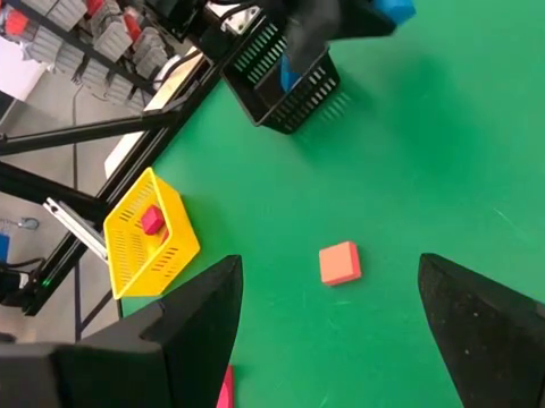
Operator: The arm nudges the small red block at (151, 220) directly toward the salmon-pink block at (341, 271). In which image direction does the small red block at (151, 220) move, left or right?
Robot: Right.
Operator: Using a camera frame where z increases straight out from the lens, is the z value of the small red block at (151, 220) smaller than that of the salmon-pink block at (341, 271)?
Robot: No.
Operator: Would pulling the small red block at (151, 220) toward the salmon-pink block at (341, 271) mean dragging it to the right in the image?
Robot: Yes.
